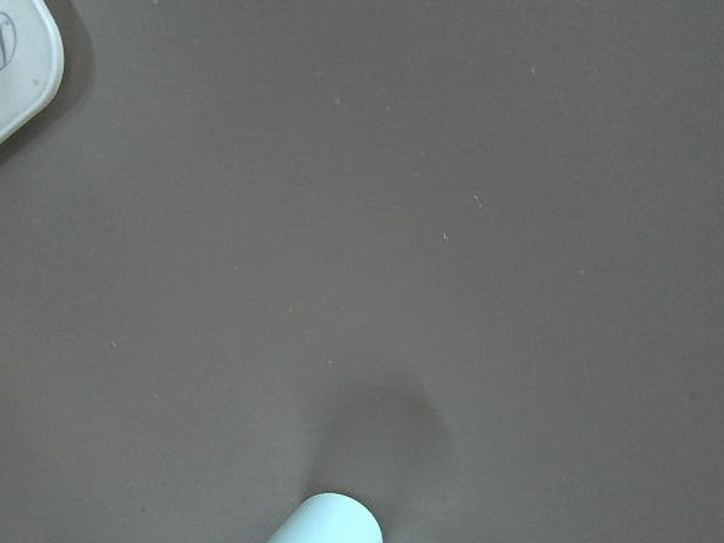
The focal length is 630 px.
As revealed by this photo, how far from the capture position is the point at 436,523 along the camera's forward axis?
363 millimetres

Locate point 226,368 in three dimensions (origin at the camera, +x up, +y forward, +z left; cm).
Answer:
(-5.9, 37.6, 8.1)

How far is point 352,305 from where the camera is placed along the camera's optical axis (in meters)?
0.34

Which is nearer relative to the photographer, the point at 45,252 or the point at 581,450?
the point at 581,450

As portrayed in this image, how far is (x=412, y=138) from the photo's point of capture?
313 millimetres

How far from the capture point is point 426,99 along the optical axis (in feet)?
1.01

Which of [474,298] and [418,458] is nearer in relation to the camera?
[474,298]

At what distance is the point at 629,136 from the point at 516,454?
17.2 cm

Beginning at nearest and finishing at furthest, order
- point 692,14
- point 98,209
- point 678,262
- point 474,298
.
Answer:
1. point 692,14
2. point 678,262
3. point 474,298
4. point 98,209

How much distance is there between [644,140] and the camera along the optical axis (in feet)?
0.94

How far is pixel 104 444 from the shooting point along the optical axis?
1.373ft

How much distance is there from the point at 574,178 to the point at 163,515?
0.34 meters

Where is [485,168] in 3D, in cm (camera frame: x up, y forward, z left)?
(5.0, 30.7, -5.9)

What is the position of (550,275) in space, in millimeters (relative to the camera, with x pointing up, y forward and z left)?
(-2, 310, -92)

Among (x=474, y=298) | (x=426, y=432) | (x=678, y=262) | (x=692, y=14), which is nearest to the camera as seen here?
(x=692, y=14)

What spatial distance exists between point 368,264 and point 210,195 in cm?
9.7

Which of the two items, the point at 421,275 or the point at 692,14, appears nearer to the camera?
the point at 692,14

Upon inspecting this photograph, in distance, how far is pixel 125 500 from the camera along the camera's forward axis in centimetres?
42.6

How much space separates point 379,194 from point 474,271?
0.06 m

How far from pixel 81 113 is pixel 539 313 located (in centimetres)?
27.6

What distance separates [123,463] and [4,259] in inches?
6.09

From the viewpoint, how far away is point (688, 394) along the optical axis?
306mm

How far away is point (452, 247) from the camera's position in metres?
0.32
